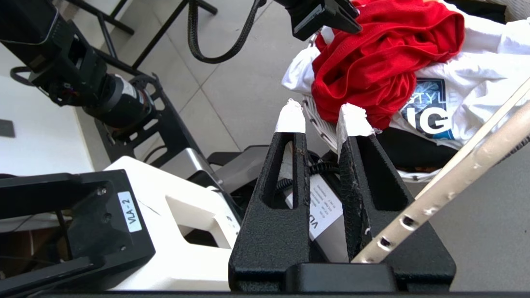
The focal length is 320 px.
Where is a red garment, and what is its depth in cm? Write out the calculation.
Pixel: (412, 35)
Edges: (320, 115), (429, 2)
Span in the image = √((429 - 320)² + (115 - 2)²) = 157 px
Real span ≈ 22.2 cm
Distance from the camera = focal length × real span / span in the image = 320 × 22.2 / 157 = 45.2 cm
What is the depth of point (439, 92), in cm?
45.8
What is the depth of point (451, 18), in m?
0.43
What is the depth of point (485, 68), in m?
0.41
